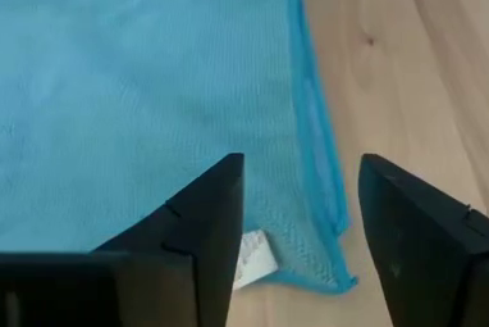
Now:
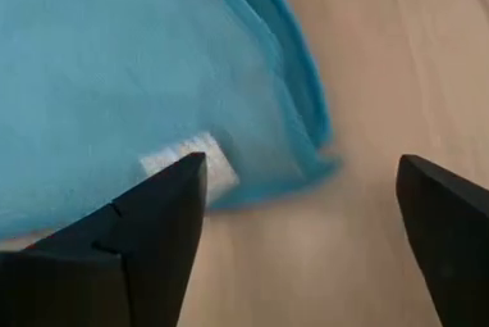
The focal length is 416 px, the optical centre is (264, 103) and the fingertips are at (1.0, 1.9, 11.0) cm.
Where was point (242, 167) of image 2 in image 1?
[280, 258]
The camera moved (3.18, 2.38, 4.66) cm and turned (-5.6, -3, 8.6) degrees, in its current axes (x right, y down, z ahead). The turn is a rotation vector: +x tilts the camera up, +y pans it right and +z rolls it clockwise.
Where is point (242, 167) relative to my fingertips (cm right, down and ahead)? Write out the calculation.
In image 1: (280, 258)
Lens distortion: small
Corrected for the turn = (280, 258) rotated by (5.6, 3, -8.6) degrees = (320, 208)
Parallax in x = 320 − 242 = 78 px
Pixels from centre = 320 − 264 = 56 px
Depth = (focal length × move right − pixels from centre × move ahead) ÷ parallax = (416 × 3.18 − 56 × 4.66) ÷ 78 = (1322.88 − 260.96) ÷ 78 = 1061.92 ÷ 78 = 13.6 cm
Right of the camera = (x − centre x) × depth ÷ focal length = (242 − 264) × 13.6 ÷ 416 = -0.7 cm
Down from the camera = (y − centre y) × depth ÷ focal length = (167 − 103) × 13.6 ÷ 416 = 2.1 cm
Offset = (right, down, depth) − fingertips = (-0.7, 2.1, 13.6) − (1.0, 1.9, 11.0) = (-1.7, 0.2, 2.6) cm
Between the fingers? no
